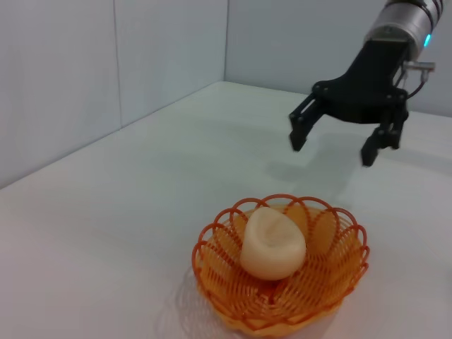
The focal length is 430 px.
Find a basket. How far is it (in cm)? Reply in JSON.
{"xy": [339, 272], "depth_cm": 34.6}
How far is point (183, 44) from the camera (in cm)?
77.9
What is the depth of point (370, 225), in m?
0.449
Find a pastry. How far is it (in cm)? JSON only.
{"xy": [272, 242], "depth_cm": 34.6}
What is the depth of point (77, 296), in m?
0.335
